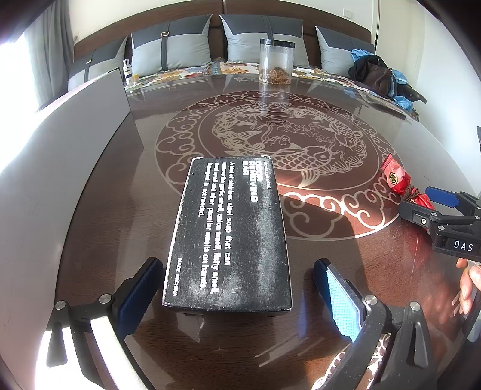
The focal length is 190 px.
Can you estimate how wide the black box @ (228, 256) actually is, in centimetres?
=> It measures about 5.7 cm.
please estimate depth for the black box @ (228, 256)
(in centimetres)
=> Somewhere near 8.5 cm.
